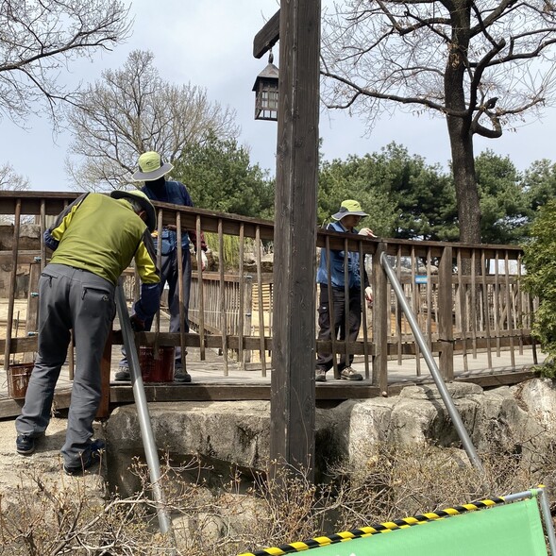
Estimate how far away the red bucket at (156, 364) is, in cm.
455.9
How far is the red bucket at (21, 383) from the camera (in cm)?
405.5
